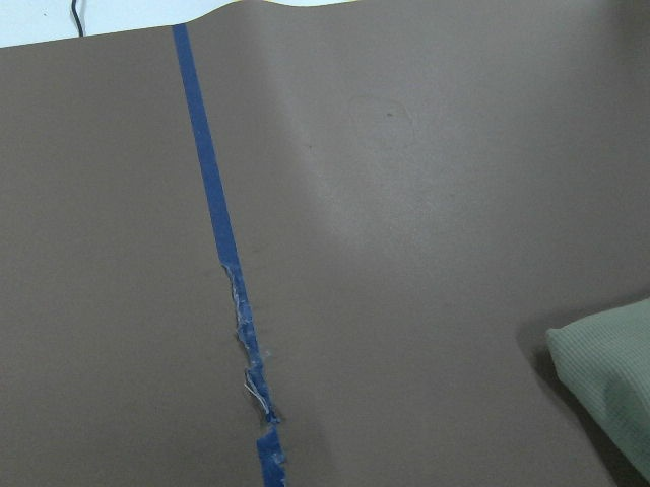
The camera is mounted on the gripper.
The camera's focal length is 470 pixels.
Operator: closer one? the point at x=315, y=174 / the point at x=589, y=400
Robot: The point at x=589, y=400
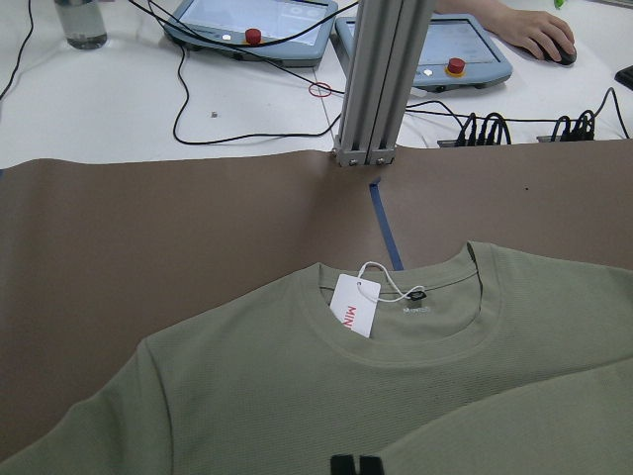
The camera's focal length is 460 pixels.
Operator: closer one? the point at x=386, y=441 / the point at x=554, y=284
Robot: The point at x=386, y=441
